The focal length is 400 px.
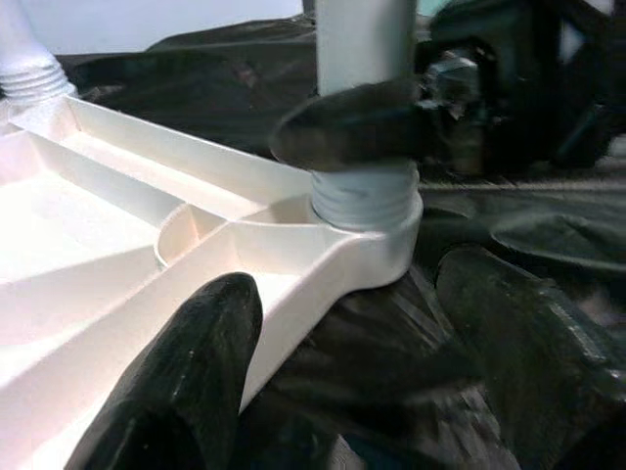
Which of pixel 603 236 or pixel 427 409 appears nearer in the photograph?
pixel 427 409

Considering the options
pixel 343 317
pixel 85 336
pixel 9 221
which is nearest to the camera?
pixel 85 336

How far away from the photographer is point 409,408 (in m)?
0.123

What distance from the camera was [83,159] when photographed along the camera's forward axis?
230 millimetres

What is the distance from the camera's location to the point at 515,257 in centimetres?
17.3

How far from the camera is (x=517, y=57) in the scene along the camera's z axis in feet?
0.368

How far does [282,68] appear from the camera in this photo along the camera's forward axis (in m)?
0.398

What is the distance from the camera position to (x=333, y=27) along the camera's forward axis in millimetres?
121

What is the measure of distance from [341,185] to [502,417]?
89 mm

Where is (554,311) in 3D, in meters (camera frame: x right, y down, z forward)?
(0.039, 0.013, 0.066)

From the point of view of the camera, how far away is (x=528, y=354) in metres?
0.067

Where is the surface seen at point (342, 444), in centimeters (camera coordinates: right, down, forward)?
(0.7, 6.1, 11.6)

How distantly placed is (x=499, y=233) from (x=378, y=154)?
89mm

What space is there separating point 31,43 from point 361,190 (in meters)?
0.281

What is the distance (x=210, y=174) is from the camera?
0.235 m

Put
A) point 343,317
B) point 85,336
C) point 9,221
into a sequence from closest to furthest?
point 85,336
point 343,317
point 9,221

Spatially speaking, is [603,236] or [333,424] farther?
[603,236]

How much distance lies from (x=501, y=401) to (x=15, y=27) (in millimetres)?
351

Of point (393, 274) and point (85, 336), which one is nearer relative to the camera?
point (85, 336)

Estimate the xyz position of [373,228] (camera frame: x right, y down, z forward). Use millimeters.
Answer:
(20, -3, 149)

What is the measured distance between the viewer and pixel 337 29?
12.1 centimetres

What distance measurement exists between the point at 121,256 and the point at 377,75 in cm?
11.0

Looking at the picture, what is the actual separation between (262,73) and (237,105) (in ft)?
0.193
